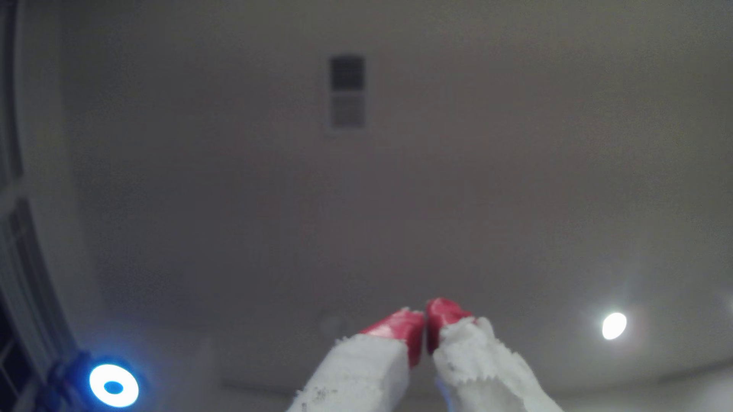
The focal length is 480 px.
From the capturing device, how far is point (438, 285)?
2.635 ft

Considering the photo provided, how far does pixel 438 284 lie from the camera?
0.802 meters
